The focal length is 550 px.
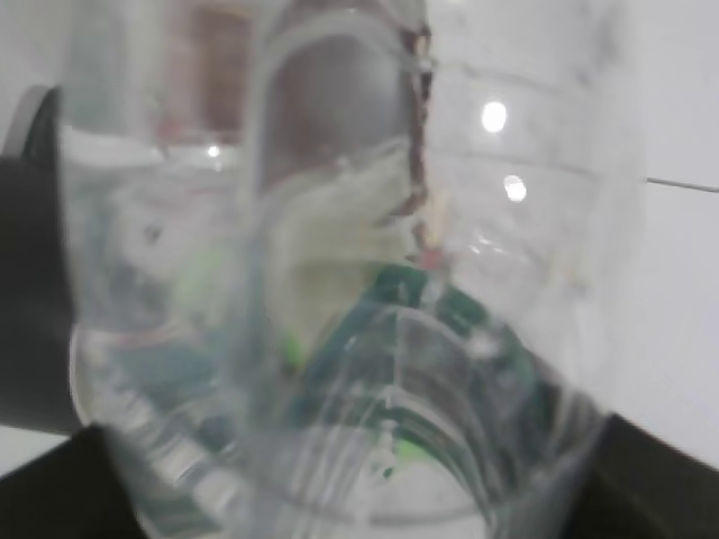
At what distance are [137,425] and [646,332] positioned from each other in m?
0.307

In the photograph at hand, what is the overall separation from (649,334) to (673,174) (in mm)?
95

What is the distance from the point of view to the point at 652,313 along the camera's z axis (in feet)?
1.042

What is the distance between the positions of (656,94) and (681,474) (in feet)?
1.059

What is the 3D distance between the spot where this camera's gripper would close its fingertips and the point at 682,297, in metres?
0.269

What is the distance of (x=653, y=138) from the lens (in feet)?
1.091

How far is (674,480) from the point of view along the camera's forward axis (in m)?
0.064

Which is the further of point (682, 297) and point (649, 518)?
point (682, 297)

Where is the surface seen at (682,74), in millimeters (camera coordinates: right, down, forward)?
(190, -104, 329)

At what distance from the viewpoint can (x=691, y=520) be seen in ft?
0.180

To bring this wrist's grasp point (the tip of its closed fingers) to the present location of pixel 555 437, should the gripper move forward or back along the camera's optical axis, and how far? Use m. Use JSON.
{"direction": "back", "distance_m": 0.046}

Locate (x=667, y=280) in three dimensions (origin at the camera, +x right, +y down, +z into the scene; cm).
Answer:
(17.6, 1.8, 32.0)

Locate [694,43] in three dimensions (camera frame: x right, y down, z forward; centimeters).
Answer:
(19.6, -12.2, 32.8)

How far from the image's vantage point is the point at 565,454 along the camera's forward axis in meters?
0.071

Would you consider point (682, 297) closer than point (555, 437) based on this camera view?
No

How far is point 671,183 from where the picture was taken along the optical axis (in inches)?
12.88

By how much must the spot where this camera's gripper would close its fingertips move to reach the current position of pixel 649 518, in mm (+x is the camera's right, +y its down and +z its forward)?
(30, 2, -65)

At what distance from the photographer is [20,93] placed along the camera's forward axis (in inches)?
8.52

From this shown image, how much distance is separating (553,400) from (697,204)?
290 mm

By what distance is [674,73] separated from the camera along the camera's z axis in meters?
0.330

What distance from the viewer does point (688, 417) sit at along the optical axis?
1.005 ft
